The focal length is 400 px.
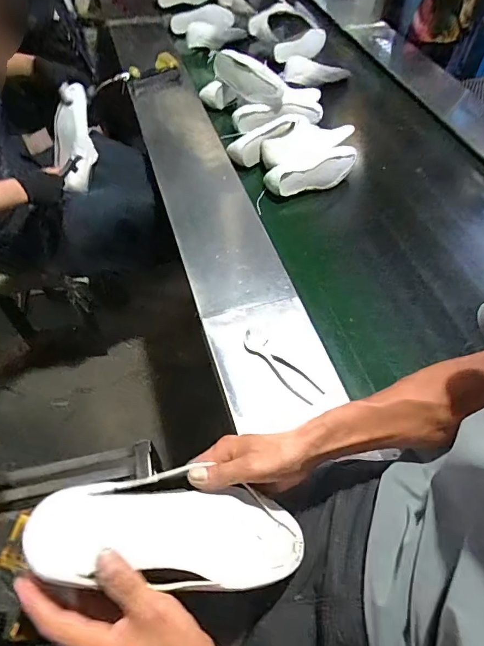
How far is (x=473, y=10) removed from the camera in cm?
211.7

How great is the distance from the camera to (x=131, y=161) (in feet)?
4.051

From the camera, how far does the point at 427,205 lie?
115.6 centimetres

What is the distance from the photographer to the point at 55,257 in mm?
1193

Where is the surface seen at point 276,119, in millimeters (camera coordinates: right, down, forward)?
(103, -601, 1208)

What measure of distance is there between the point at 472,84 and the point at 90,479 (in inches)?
92.09

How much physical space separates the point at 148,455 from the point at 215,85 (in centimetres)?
119.2

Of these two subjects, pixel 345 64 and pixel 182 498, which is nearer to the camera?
pixel 182 498

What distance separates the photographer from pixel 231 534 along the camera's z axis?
1.301 ft

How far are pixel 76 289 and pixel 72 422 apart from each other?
0.508 meters

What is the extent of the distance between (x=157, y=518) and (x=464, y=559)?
0.260 m

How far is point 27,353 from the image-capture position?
1483 millimetres

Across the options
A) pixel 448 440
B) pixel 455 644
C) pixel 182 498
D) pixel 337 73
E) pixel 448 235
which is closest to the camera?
pixel 455 644

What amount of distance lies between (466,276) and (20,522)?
1203 millimetres

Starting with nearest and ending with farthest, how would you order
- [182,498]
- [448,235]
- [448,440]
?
[182,498] < [448,440] < [448,235]

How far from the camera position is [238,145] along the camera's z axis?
3.807 ft

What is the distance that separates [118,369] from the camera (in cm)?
152.1

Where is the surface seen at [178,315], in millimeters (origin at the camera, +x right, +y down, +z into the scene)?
(-238, -27, 1497)

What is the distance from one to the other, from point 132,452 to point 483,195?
122.7 centimetres

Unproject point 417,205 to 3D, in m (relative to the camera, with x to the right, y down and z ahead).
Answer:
(0.503, -0.333, 1.158)

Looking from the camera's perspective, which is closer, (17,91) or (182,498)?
(182,498)

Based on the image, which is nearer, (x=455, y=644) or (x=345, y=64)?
(x=455, y=644)

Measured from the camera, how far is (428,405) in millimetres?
424
